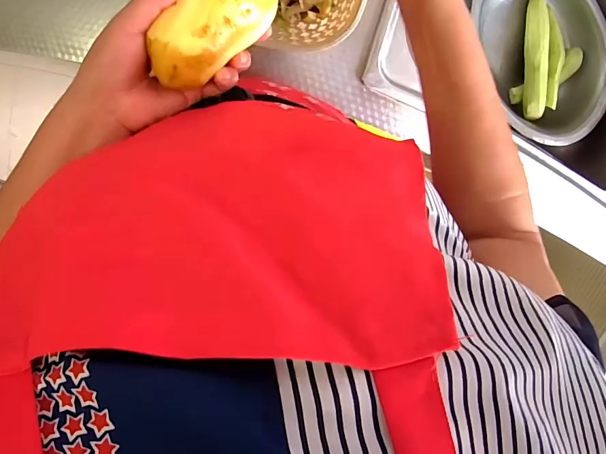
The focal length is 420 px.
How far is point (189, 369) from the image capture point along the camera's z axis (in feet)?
0.431

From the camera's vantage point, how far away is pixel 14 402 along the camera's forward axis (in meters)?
0.117

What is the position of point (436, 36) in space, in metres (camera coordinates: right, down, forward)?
(0.108, -0.144, 0.287)

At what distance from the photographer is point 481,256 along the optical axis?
301 mm

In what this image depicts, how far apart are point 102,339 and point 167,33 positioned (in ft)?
0.617

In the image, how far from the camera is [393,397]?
134 mm

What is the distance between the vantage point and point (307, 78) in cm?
48.1

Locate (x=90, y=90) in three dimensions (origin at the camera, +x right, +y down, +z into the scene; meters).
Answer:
(-0.135, -0.093, 0.238)

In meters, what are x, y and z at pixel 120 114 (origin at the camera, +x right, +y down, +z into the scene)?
(-0.118, -0.077, 0.252)

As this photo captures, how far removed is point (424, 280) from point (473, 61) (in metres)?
0.217

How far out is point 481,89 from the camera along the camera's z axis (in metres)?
0.298

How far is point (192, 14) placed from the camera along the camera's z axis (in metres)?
0.226

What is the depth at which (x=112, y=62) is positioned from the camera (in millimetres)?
235

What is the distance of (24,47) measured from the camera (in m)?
0.425
